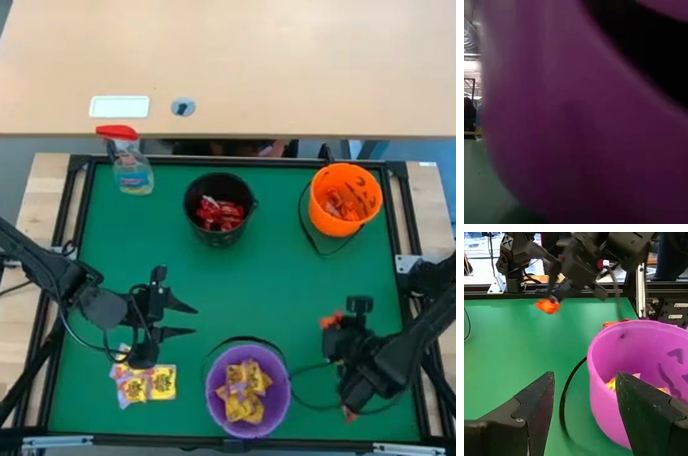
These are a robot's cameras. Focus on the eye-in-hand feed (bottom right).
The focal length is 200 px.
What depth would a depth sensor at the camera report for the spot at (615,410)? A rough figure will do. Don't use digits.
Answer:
twenty-three centimetres
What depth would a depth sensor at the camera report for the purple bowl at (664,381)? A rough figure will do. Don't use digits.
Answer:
thirty-six centimetres
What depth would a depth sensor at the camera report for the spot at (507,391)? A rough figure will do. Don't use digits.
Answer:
thirty-seven centimetres
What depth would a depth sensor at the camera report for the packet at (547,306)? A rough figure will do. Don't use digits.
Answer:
forty-three centimetres
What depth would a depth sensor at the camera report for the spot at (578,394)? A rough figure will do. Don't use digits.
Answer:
thirty-eight centimetres
